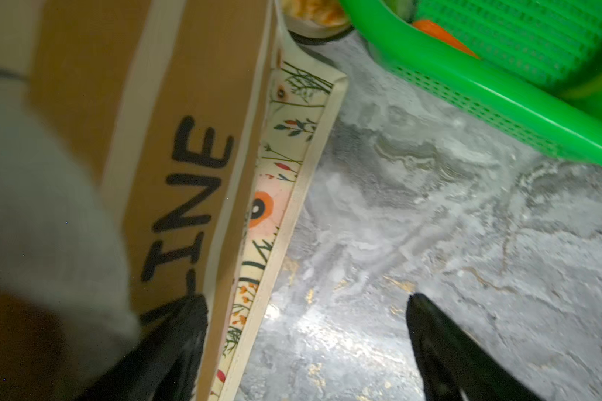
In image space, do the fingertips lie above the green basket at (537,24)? no
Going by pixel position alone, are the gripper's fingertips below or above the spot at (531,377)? above
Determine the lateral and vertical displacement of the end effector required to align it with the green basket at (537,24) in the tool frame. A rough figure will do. 19 cm to the right, then 9 cm up
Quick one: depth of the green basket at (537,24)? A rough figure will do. 20 cm
